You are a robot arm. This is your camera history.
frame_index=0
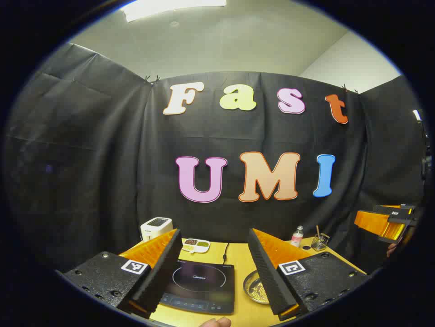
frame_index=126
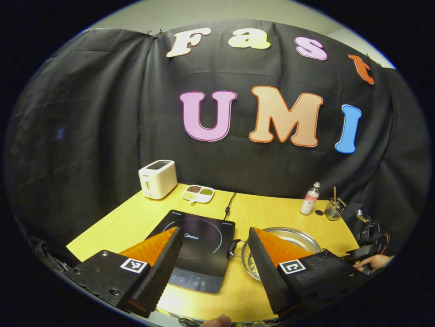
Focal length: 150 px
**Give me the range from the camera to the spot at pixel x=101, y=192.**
0.634 m

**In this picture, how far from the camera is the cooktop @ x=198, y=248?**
0.352 m

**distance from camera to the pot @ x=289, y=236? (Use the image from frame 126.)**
0.389 m

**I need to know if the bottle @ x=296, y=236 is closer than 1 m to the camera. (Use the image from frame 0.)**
yes

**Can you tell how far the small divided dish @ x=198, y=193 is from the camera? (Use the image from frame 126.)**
0.748 m

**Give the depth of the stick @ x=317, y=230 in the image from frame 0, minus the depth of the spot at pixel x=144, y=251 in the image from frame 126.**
0.506 m

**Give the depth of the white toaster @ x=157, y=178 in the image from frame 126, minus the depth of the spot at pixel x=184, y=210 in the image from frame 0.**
-0.180 m

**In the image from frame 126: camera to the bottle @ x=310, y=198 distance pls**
0.547 m

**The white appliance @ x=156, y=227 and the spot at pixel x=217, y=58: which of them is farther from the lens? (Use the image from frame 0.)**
the spot at pixel x=217, y=58

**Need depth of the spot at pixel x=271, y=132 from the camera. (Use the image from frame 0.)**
0.771 m

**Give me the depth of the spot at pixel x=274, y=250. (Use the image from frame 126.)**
0.093 m

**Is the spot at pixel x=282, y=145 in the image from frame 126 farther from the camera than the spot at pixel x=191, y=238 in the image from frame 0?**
no

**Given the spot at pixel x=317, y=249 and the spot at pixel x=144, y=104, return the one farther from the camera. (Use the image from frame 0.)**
the spot at pixel x=144, y=104

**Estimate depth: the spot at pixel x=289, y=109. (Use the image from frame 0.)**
0.769 m

